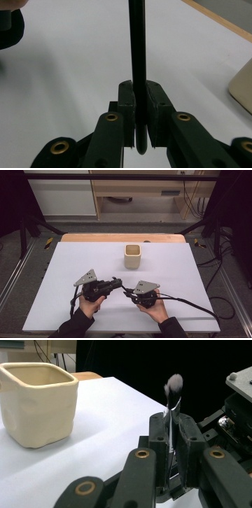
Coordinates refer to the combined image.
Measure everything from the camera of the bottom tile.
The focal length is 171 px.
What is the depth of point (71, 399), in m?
0.259
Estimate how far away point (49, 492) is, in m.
0.213
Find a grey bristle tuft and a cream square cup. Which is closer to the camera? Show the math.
Grey bristle tuft: at (174, 385), depth ≈ 8.1 cm
Cream square cup: at (36, 404), depth ≈ 21.8 cm
Depths: 8.1 < 21.8
Closer to the camera: grey bristle tuft
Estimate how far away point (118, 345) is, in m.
1.156
